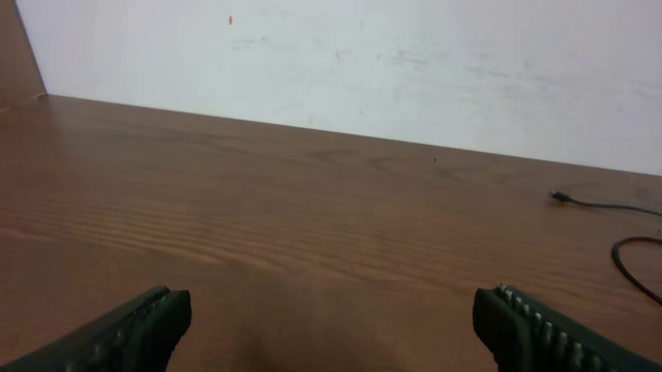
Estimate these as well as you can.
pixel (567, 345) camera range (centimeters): 6.7
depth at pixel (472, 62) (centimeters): 54.2
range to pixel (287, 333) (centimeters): 26.6
